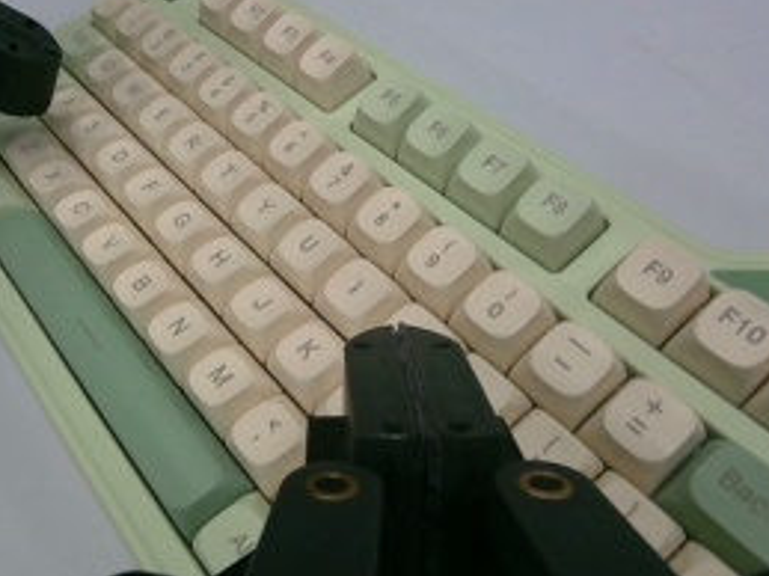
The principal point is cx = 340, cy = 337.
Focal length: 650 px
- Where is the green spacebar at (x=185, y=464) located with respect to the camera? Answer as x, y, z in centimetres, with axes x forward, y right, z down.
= (14.1, -3.4, 2.8)
